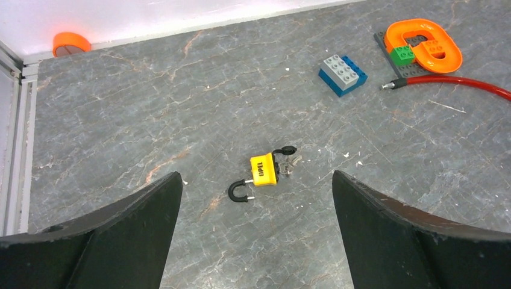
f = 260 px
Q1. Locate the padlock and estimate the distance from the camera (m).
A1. <263, 170>, 0.393m

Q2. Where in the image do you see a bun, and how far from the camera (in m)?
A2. I can't find the bun in this picture.

